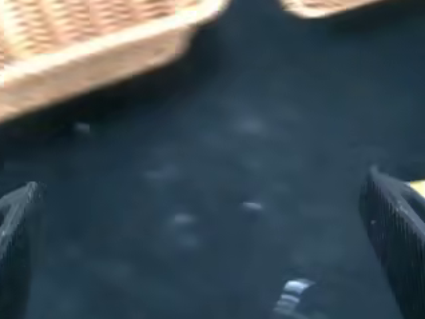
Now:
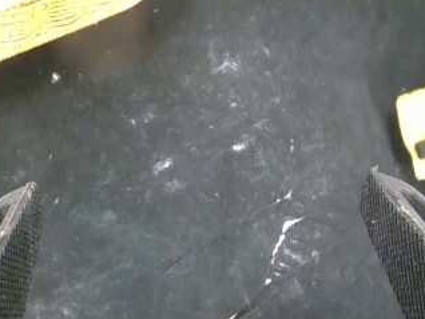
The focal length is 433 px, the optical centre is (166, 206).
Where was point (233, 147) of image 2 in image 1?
[249, 207]
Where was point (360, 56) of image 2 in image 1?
[381, 123]
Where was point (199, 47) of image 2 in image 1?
[225, 106]
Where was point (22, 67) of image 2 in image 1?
[52, 115]
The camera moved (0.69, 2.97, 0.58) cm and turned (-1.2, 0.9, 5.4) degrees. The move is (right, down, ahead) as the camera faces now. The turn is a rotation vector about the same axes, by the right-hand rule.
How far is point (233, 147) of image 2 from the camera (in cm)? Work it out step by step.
Match in image 1: (249, 207)
Lens distortion: small
Corrected for the turn = (249, 207) rotated by (1.2, -0.9, -5.4) degrees = (241, 190)
Disparity in y = 190 - 147 = 43 px
Pixels from centre = 190 - 206 = -16 px
Depth = (focal length * move down - pixels from centre * move ahead) / disparity = (433 * 2.97 - (-16) * 0.58) / 43 = (1286.01 - (-9.28)) / 43 = 1295.29 / 43 = 30.1 cm
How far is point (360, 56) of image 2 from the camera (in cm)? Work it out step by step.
Match in image 1: (381, 123)
Lens distortion: small
Corrected for the turn = (381, 123) rotated by (1.2, -0.9, -5.4) degrees = (364, 95)
Disparity in y = 95 - 56 = 39 px
Pixels from centre = 95 - 206 = -111 px
Depth = (focal length * move down - pixels from centre * move ahead) / disparity = (433 * 2.97 - (-111) * 0.58) / 39 = (1286.01 - (-64.38)) / 39 = 1350.39 / 39 = 34.6 cm
